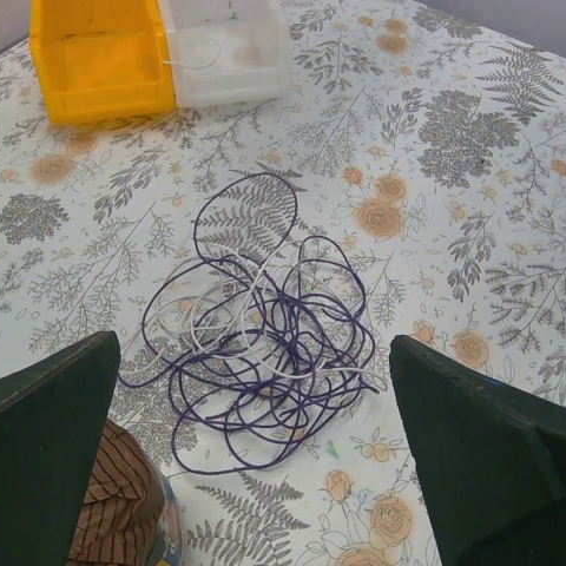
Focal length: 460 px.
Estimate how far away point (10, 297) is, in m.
0.37
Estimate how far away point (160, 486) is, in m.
0.21
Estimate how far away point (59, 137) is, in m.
0.47
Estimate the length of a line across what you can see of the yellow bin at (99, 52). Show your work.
True size ≈ 12.0 cm
Edge pixels: (36, 64), (167, 46)
Apparent size = √((167 − 36)² + (64 − 46)²) = 132 px
